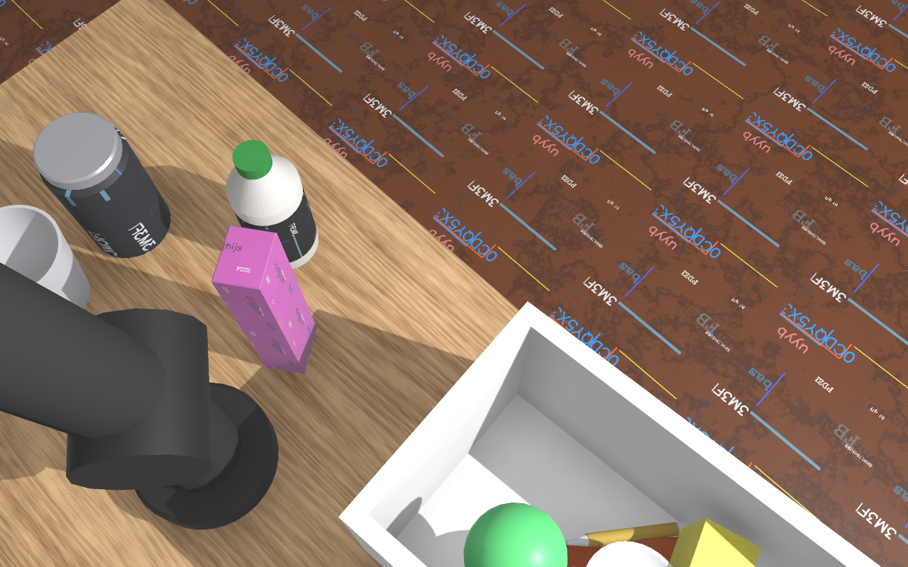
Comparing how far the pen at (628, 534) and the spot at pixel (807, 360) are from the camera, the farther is the spot at pixel (807, 360).
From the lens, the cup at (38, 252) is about 80.8cm away.
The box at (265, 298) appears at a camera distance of 63.1cm.
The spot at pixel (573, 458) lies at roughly 75.2cm from the camera.
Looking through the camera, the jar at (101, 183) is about 72.6cm away.
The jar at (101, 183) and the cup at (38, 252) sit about 13.4cm from each other.
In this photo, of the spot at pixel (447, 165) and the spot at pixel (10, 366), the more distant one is the spot at pixel (447, 165).
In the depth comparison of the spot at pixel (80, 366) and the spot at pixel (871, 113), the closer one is the spot at pixel (80, 366).
